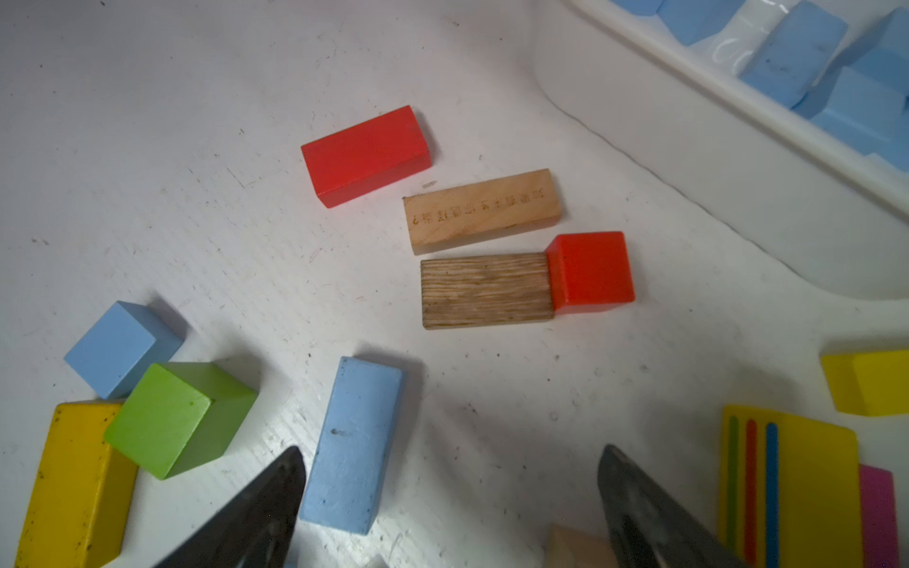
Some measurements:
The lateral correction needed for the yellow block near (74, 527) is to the left.
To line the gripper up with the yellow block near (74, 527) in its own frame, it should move 0.150 metres to the left and 0.049 metres down.
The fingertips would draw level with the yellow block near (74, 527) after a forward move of 0.008 metres.
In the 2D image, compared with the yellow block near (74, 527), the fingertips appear higher.
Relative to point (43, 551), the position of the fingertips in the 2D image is higher.
